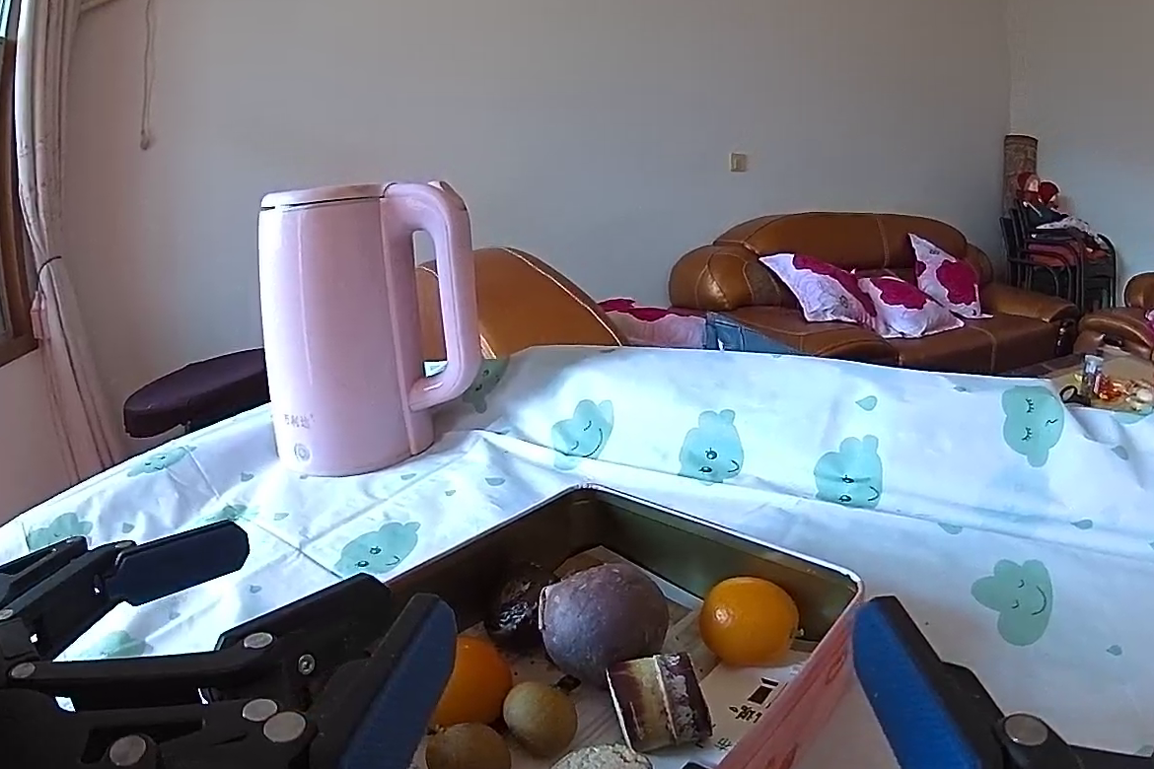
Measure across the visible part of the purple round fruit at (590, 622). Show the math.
True span: about 4.9 cm
Endpoints: (546, 655), (652, 577)
Span in the image = sqrt((652 - 546)^2 + (655 - 577)^2) = 132 px
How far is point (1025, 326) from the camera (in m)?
2.532
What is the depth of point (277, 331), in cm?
39.3
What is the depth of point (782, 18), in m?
2.448
